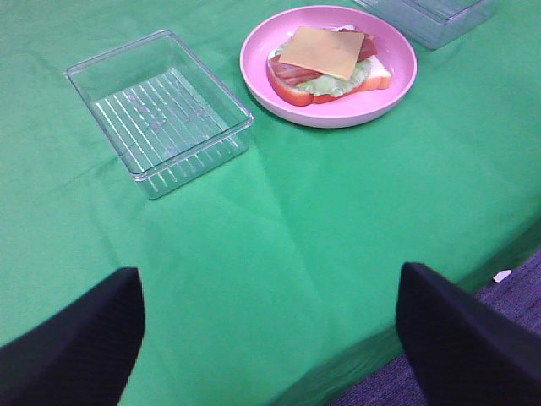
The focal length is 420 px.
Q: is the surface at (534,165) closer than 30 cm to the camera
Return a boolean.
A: False
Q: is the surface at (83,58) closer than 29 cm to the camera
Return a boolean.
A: False
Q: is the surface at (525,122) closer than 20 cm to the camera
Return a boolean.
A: False
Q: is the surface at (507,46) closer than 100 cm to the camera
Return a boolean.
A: True
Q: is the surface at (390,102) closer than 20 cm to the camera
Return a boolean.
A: False
